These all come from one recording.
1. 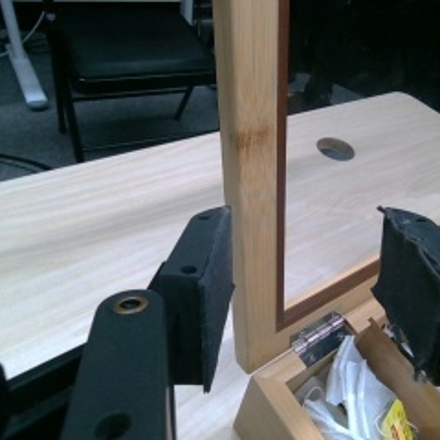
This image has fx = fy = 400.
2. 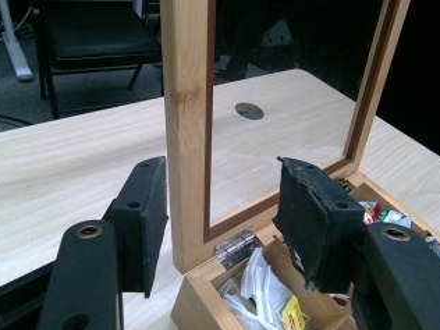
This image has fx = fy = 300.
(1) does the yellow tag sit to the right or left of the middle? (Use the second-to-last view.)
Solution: Right
